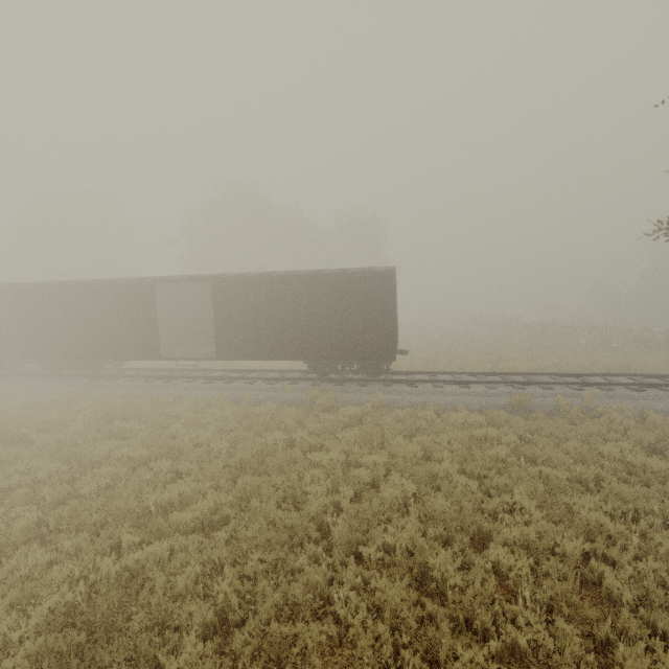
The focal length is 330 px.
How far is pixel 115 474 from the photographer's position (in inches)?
316

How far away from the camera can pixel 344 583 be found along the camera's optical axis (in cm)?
503

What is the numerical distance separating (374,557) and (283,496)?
279 cm

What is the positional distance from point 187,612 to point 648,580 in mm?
6286

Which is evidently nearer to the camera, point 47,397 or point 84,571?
point 84,571

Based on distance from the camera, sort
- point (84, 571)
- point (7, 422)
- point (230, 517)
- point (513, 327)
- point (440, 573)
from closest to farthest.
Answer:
point (440, 573)
point (84, 571)
point (230, 517)
point (7, 422)
point (513, 327)

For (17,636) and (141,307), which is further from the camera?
(141,307)

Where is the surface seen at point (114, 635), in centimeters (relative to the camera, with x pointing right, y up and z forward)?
(-280, -383, 426)

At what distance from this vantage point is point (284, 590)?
488 centimetres

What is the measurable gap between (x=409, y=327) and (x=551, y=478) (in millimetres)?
33506

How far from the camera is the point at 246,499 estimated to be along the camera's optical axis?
720 cm

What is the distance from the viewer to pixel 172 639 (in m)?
3.94

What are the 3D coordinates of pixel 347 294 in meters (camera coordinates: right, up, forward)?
(0.53, 1.64, 13.67)

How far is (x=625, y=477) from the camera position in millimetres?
7734

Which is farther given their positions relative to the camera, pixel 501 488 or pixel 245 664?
pixel 501 488

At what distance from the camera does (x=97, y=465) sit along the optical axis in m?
8.05

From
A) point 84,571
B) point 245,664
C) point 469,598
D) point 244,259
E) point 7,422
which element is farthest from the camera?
point 244,259

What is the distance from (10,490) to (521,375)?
1753cm

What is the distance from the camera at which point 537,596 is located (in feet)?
14.7

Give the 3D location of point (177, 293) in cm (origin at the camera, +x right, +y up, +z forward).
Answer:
(-874, 229, 1858)

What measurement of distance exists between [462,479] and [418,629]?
329cm

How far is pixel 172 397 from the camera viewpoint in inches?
560
